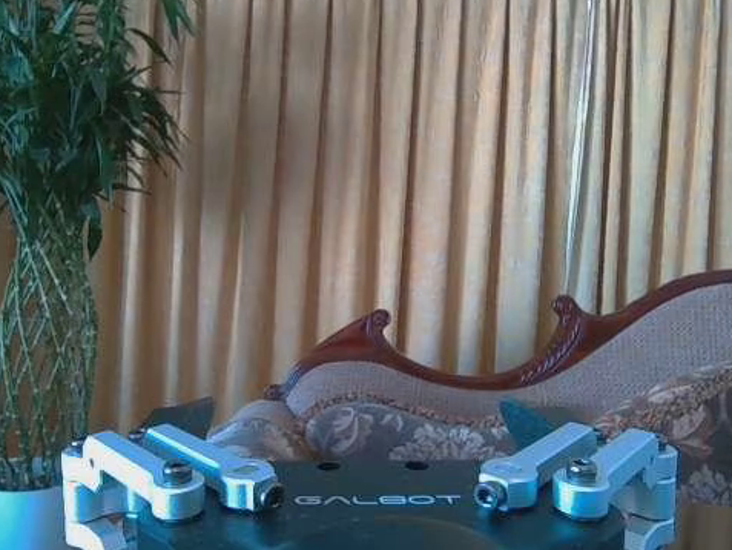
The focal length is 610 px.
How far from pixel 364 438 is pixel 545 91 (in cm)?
155.8

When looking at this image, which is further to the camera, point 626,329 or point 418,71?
point 418,71

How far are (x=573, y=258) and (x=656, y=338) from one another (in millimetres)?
622

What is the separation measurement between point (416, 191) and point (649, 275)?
97.1 cm

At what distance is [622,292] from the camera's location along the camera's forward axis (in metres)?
2.42

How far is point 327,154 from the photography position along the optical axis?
2.45m

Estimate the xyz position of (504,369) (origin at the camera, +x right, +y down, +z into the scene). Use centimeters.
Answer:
(54.0, 37.2, 242.1)

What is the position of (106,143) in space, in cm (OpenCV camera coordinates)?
(-75.6, -38.3, 171.3)

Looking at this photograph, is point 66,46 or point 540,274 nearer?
point 66,46

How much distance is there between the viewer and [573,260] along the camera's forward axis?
2.40 metres

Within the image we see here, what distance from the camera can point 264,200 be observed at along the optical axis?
246.8 centimetres

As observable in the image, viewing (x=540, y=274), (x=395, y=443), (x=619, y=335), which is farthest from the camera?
(x=540, y=274)

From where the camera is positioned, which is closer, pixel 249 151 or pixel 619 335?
pixel 619 335

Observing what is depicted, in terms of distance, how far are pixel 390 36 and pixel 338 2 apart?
25.4cm

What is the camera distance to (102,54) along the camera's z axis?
175.1 centimetres

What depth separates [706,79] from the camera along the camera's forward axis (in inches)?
94.74

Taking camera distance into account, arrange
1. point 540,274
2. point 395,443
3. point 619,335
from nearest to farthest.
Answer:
point 395,443 → point 619,335 → point 540,274

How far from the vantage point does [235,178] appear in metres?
2.47

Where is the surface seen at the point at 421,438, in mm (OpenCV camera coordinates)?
(145, 435, 1626)

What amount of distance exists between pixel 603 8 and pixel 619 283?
1072mm

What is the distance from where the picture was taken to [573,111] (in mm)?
2391

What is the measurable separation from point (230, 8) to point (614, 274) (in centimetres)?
187.7

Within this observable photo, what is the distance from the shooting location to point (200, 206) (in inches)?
97.39
